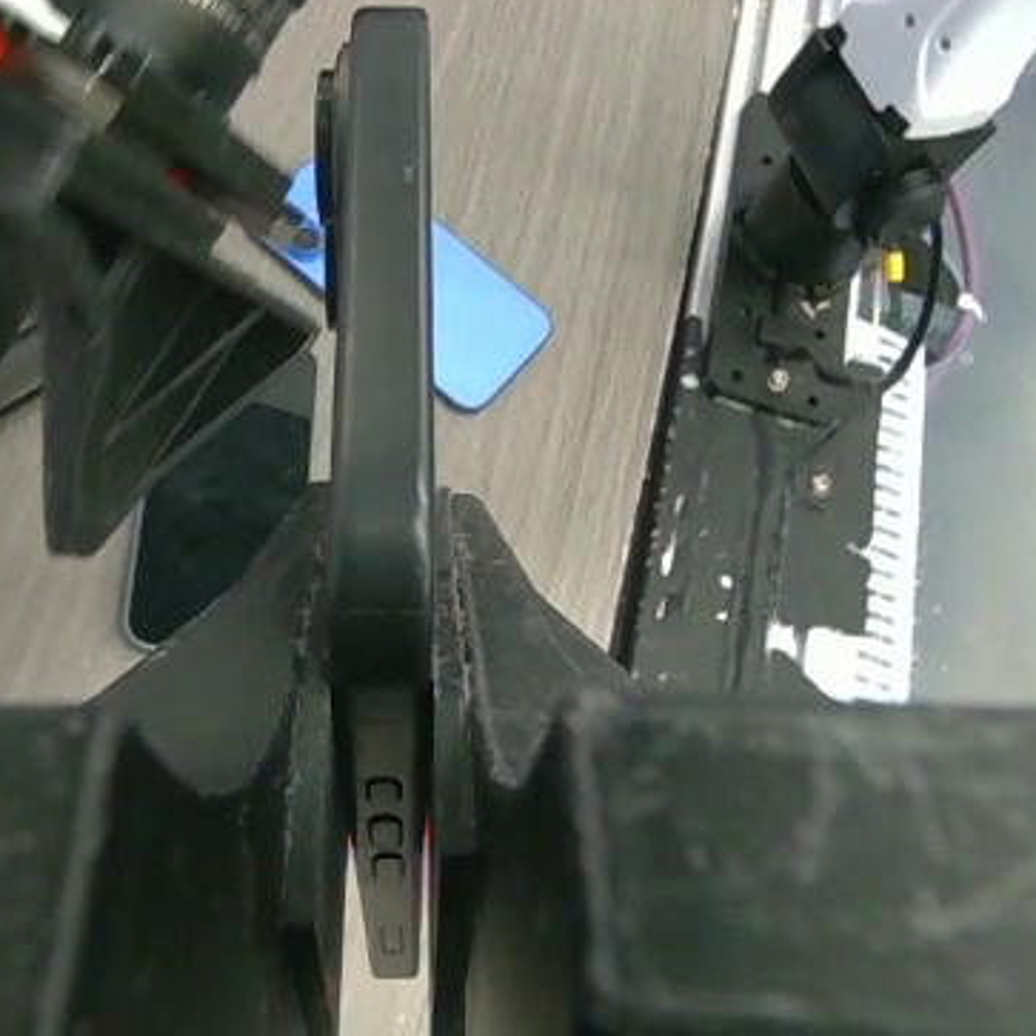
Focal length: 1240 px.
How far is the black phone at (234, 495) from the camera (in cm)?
53.7
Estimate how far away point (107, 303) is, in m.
0.252
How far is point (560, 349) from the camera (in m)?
0.605
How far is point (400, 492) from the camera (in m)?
0.091
